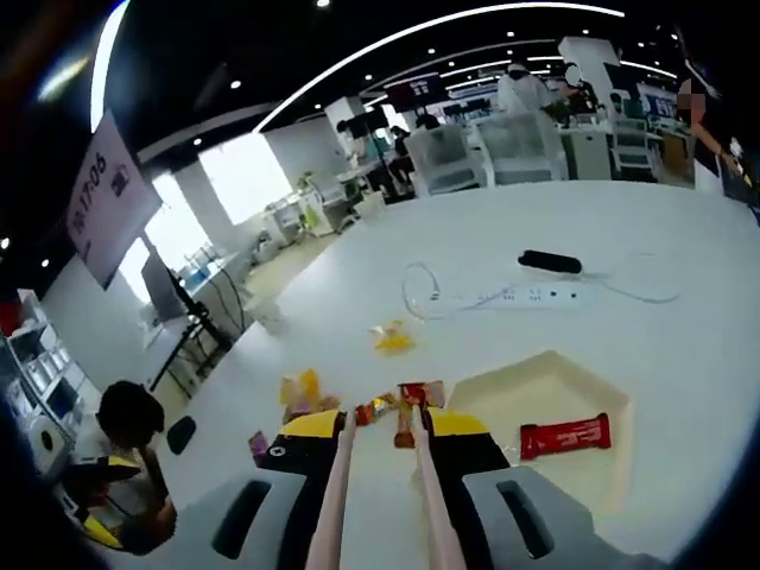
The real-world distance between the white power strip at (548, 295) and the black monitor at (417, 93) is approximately 264.1 centimeters.
